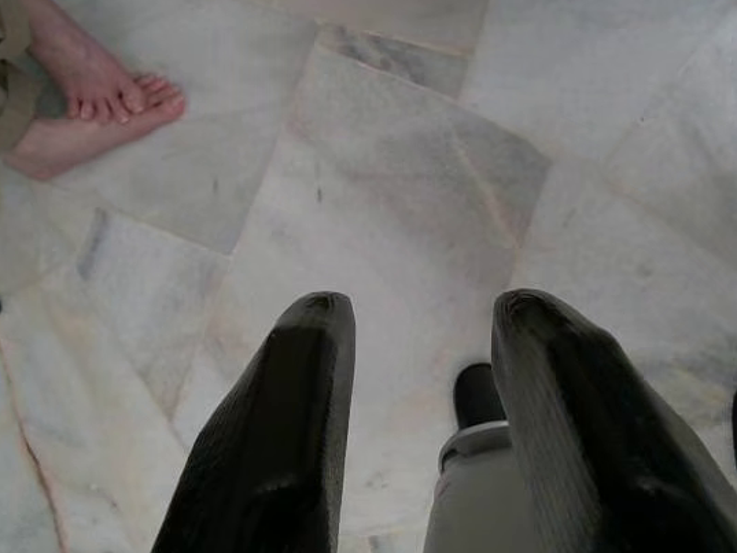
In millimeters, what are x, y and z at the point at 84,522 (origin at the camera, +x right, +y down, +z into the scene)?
(-380, 329, 754)

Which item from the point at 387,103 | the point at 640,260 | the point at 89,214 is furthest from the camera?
the point at 89,214

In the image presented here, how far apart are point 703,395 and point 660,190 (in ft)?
0.752

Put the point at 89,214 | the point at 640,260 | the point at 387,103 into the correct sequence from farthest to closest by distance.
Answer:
the point at 89,214, the point at 387,103, the point at 640,260

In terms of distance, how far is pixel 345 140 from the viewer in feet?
2.296

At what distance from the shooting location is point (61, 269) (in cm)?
78.9

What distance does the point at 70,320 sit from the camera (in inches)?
30.64

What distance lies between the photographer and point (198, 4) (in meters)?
0.775

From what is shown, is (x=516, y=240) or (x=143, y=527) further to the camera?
(x=143, y=527)

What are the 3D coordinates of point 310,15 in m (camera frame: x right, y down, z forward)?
(-0.077, -0.345, 0.730)

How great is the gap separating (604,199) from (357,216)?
11.40 inches

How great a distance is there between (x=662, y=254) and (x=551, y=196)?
137 millimetres

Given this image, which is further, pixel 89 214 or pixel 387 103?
pixel 89 214

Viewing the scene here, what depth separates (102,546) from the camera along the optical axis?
74.6 cm

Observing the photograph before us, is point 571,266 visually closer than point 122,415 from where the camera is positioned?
Yes

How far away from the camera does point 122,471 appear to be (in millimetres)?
744

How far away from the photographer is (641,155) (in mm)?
619

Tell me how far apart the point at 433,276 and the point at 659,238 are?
256 millimetres

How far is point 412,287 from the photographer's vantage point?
26.03 inches

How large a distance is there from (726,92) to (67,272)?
0.867 m

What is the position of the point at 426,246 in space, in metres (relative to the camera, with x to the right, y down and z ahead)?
(0.068, -0.036, 0.662)

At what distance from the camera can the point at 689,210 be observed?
0.604 meters

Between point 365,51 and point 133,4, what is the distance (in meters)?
0.365
